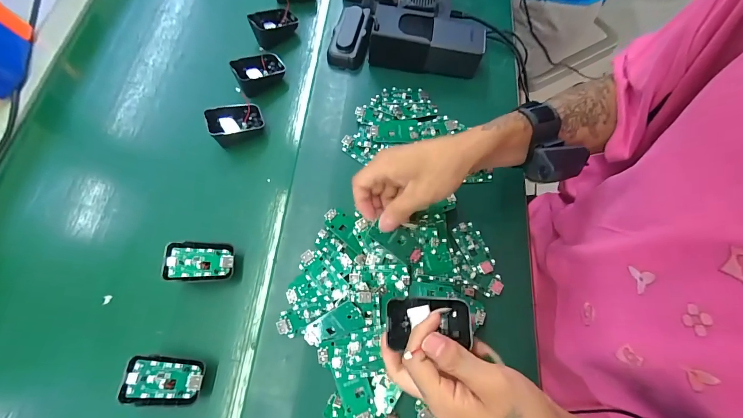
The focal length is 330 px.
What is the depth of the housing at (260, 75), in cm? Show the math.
Endpoints: (237, 82), (283, 62)
True span ~ 7.1 cm
Span in the image = sqrt((283 - 237)**2 + (82 - 62)**2) = 50 px
Depth = focal length * true span / span in the image = 330 * 7.1 / 50 = 46.9 cm
